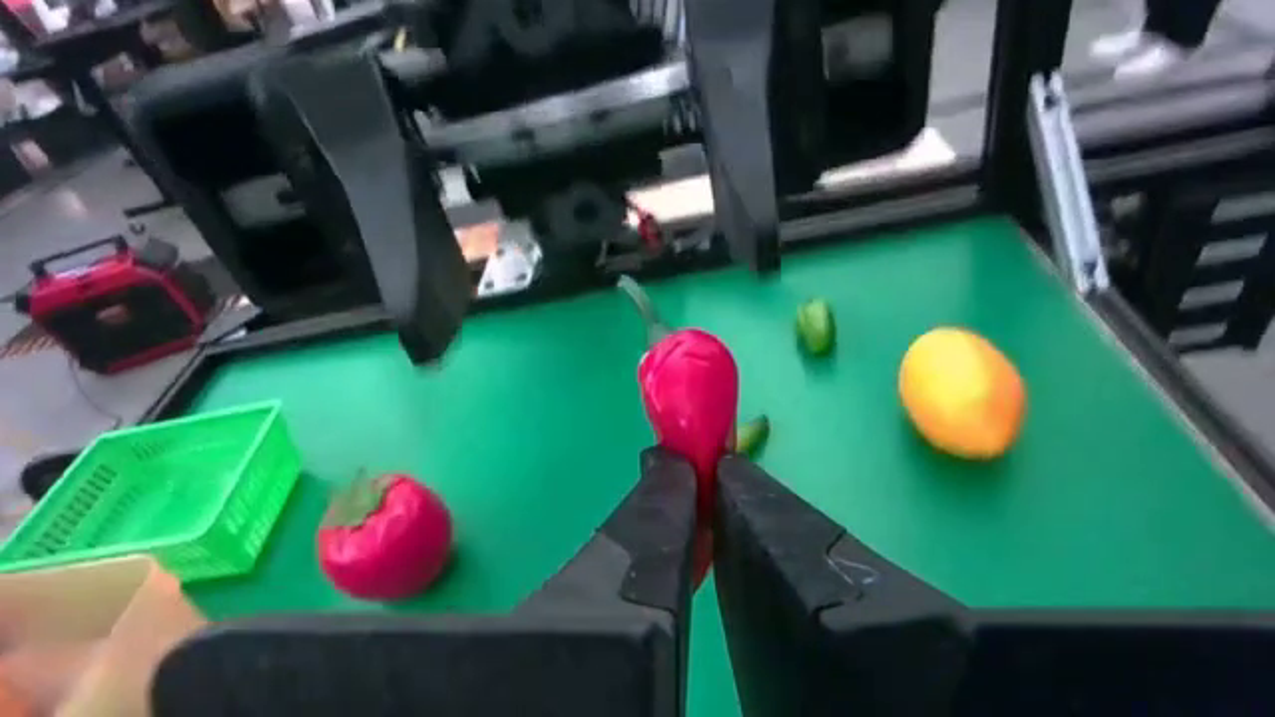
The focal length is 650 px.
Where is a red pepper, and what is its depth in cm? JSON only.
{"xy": [688, 371], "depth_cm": 10.2}
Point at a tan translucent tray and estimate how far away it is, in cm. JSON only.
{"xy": [94, 616], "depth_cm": 37.6}
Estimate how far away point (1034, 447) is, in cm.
34.6
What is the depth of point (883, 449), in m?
0.367
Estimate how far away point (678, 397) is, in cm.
10.2
